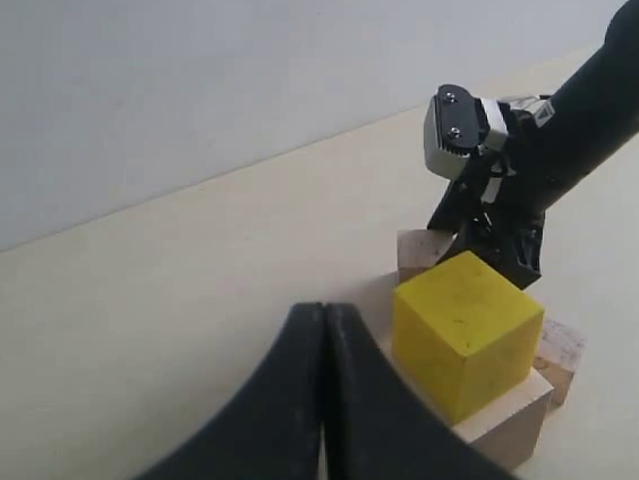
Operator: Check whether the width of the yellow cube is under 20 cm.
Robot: yep
